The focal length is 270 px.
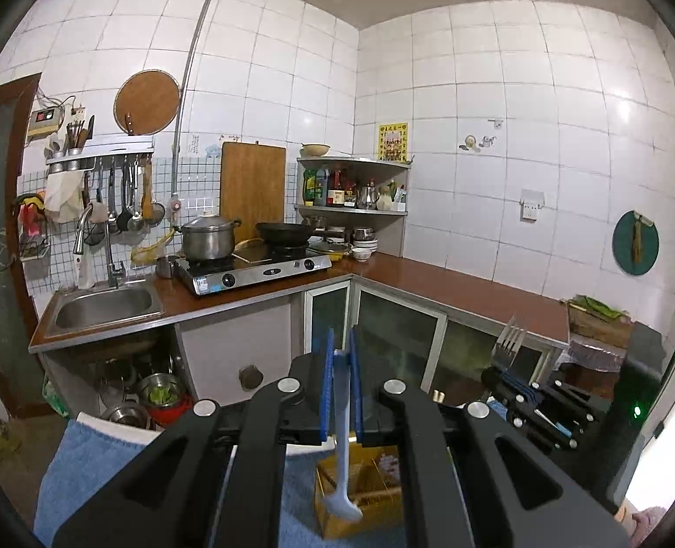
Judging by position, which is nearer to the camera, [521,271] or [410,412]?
[410,412]

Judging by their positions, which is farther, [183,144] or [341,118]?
[341,118]

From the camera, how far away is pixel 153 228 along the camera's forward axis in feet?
3.698

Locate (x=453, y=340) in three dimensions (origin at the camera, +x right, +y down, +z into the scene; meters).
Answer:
(0.510, 0.296, 1.092)

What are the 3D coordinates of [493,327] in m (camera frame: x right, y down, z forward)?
(0.612, 0.215, 0.924)

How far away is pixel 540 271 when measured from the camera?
119.9 centimetres

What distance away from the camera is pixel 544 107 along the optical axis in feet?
3.131

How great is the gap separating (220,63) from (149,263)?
1179 millimetres

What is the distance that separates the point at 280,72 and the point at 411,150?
103.3 cm

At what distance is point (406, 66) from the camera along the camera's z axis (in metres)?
1.488

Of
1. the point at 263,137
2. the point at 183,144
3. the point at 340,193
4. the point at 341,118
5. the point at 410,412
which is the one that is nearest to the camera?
the point at 410,412

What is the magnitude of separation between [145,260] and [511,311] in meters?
1.740

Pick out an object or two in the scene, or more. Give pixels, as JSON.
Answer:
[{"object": "blue towel", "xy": [78, 465]}, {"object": "yellow utensil holder", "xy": [366, 504]}, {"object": "white spoon", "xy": [343, 461]}]

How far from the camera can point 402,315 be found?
1.260 m

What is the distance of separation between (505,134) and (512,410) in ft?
5.272

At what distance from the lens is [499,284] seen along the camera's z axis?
1366 mm

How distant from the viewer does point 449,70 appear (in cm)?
128.7

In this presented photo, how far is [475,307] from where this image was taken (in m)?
1.047
